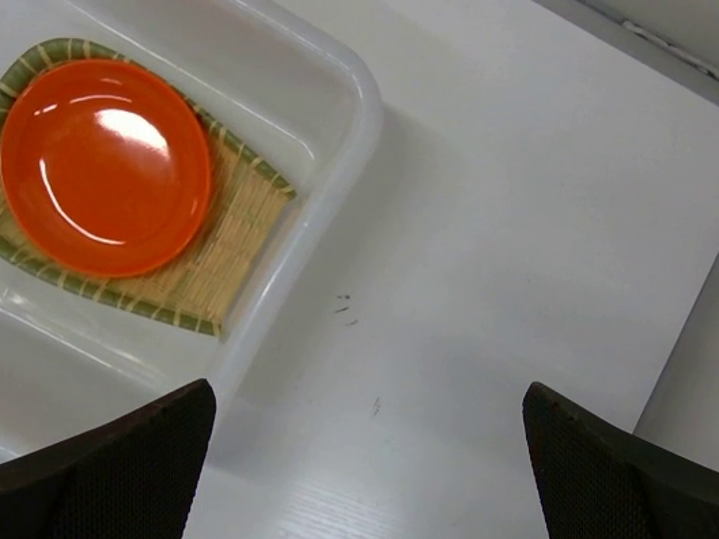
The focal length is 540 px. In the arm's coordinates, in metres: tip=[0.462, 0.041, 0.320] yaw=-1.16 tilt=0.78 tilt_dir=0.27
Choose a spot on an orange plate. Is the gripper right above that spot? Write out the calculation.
Orange plate: pixel (106, 159)
Spot straight below the gripper: (336, 311)
Gap right in the image ≈ -0.165 m
Gap up in the image ≈ 0.114 m
Image right, in the arm's axes = (cos(yaw), sin(yaw)) = (cos(-1.16), sin(-1.16)) = (0.399, -0.917)
Image up, in the arm's axes = (-sin(yaw), cos(yaw)) = (0.917, 0.399)
Move = gap right × image right + gap up × image up = -0.165 × (0.399, -0.917) + 0.114 × (0.917, 0.399) = (0.039, 0.197) m
Target = tip + move = (0.462, 0.041) + (0.039, 0.197) = (0.501, 0.238) m
Length of the move = √(0.039² + 0.197²) = 0.201 m
Lined up (within 0.02 m)? 0.201 ≥ 0.02, so no
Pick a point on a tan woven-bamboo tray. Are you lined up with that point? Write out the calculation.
Tan woven-bamboo tray: pixel (190, 293)
Spot straight below the gripper: (336, 311)
Gap right in the image ≈ -0.110 m
Gap up in the image ≈ 0.016 m
Image right, in the arm's axes = (cos(yaw), sin(yaw)) = (cos(-1.16), sin(-1.16)) = (0.399, -0.917)
Image up, in the arm's axes = (-sin(yaw), cos(yaw)) = (0.917, 0.399)
Move = gap right × image right + gap up × image up = -0.110 × (0.399, -0.917) + 0.016 × (0.917, 0.399) = (-0.029, 0.107) m
Target = tip + move = (0.462, 0.041) + (-0.029, 0.107) = (0.433, 0.148) m
Length of the move = √((-0.029)² + 0.107²) = 0.111 m
Lined up (within 0.02 m)? 0.111 ≥ 0.02, so no
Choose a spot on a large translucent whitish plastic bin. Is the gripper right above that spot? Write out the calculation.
Large translucent whitish plastic bin: pixel (42, 364)
Spot straight below the gripper: (336, 311)
Gap right in the image ≈ -0.229 m
Gap up in the image ≈ -0.039 m
Image right, in the arm's axes = (cos(yaw), sin(yaw)) = (cos(-1.16), sin(-1.16)) = (0.399, -0.917)
Image up, in the arm's axes = (-sin(yaw), cos(yaw)) = (0.917, 0.399)
Move = gap right × image right + gap up × image up = -0.229 × (0.399, -0.917) + (-0.039) × (0.917, 0.399) = (-0.127, 0.194) m
Target = tip + move = (0.462, 0.041) + (-0.127, 0.194) = (0.335, 0.235) m
Length of the move = √((-0.127)² + 0.194²) = 0.232 m
Lined up (within 0.02 m)? 0.232 ≥ 0.02, so no
